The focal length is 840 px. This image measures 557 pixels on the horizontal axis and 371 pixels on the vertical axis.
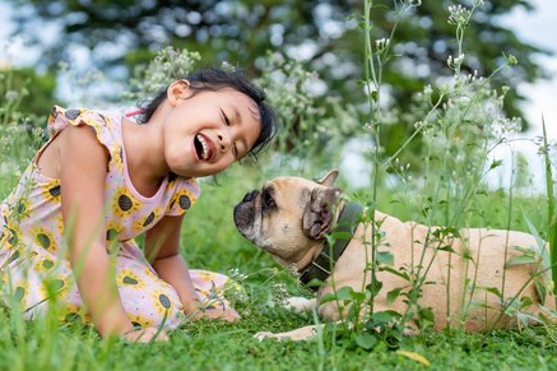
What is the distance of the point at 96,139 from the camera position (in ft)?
12.2

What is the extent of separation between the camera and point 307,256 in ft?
13.2

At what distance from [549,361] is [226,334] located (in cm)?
119

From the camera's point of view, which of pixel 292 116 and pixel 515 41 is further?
pixel 515 41

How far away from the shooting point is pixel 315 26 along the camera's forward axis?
82.9 feet

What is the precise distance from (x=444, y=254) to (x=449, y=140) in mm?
824

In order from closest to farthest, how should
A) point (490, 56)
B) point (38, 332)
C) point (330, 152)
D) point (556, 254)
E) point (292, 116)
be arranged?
point (38, 332) < point (556, 254) < point (292, 116) < point (330, 152) < point (490, 56)

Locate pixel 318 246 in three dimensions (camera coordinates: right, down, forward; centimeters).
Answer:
(19, 29, 399)

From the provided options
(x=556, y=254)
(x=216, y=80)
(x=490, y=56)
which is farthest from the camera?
(x=490, y=56)

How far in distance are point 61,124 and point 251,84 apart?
933mm

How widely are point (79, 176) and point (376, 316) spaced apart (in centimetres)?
140

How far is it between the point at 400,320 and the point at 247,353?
0.64 metres

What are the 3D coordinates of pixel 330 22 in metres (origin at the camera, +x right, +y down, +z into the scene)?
(1.58, -4.95, 25.43)

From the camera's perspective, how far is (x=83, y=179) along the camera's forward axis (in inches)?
141

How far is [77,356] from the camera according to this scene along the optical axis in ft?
8.48

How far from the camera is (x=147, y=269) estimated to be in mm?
4307

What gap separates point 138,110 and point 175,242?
0.77 meters

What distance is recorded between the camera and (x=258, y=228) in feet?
13.5

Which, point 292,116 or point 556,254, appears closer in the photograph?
point 556,254

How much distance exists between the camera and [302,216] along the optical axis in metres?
3.98

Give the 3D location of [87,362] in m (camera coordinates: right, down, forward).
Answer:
(-0.55, 0.51, 2.42)

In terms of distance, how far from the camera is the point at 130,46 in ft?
90.3
